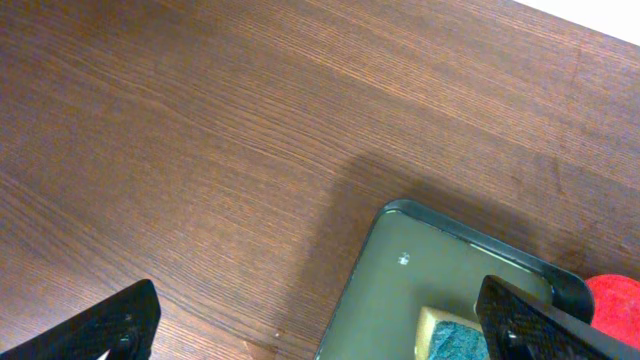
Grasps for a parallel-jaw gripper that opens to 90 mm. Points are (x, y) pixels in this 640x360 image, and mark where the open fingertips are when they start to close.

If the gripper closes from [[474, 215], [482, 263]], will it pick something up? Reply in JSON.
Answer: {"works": true}

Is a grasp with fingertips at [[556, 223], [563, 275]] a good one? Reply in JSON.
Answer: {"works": false, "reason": "finger_hits_object"}

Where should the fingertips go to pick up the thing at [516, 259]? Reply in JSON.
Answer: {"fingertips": [[469, 252], [481, 224]]}

